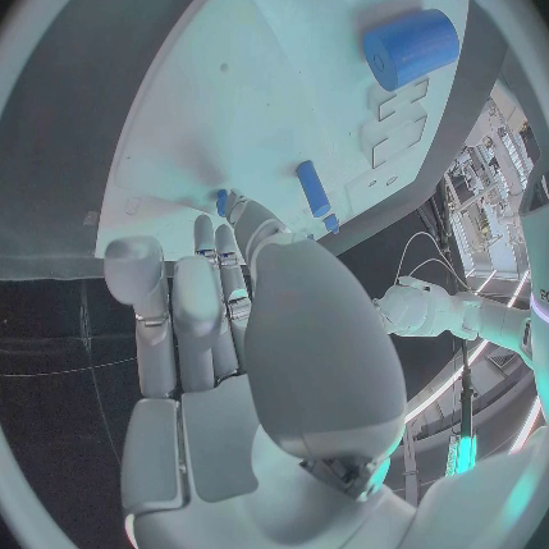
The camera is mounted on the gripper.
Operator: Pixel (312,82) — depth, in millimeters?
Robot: The camera is 83mm from pixel (312,82).
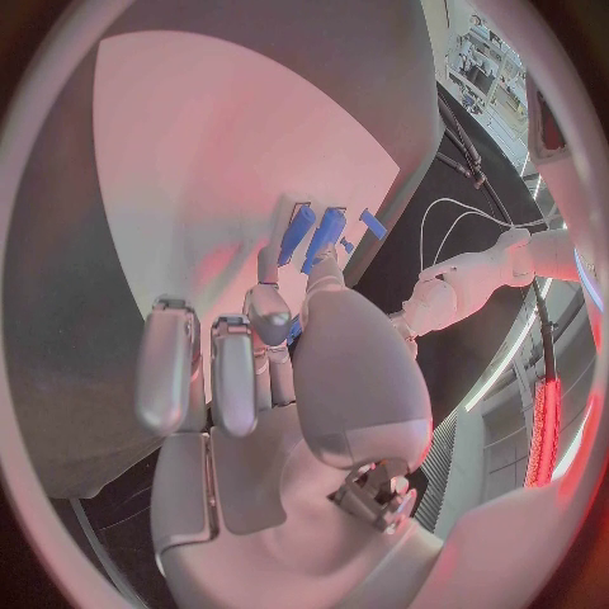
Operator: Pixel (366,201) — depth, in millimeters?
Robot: The camera is 234mm from pixel (366,201).
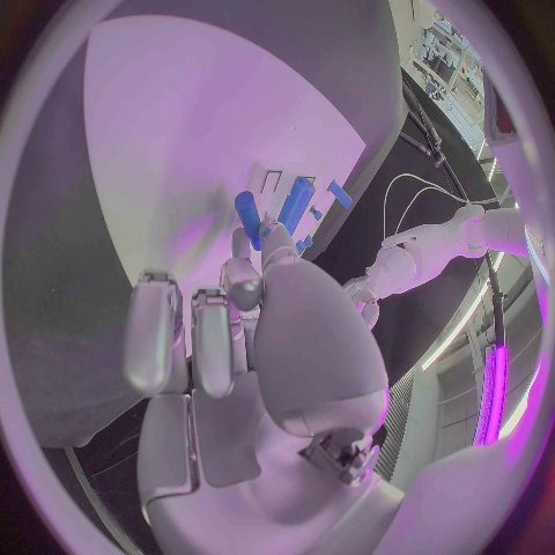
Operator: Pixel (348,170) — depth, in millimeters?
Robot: The camera is 266mm from pixel (348,170).
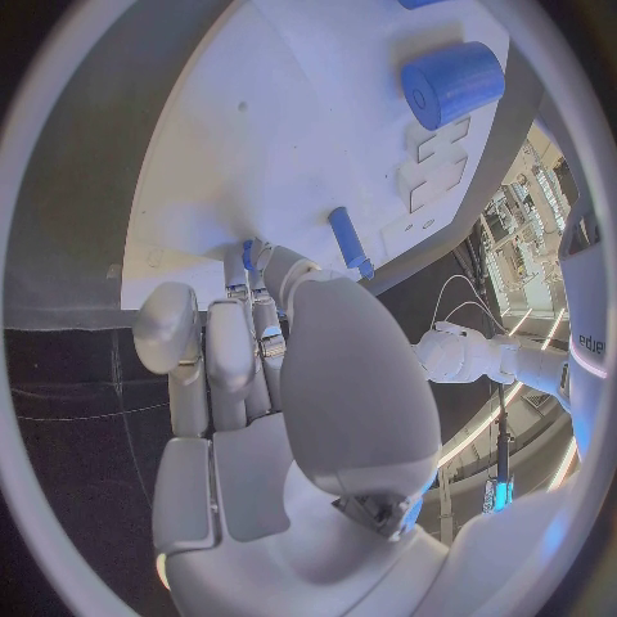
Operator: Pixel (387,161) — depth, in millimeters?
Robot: The camera is 110mm from pixel (387,161).
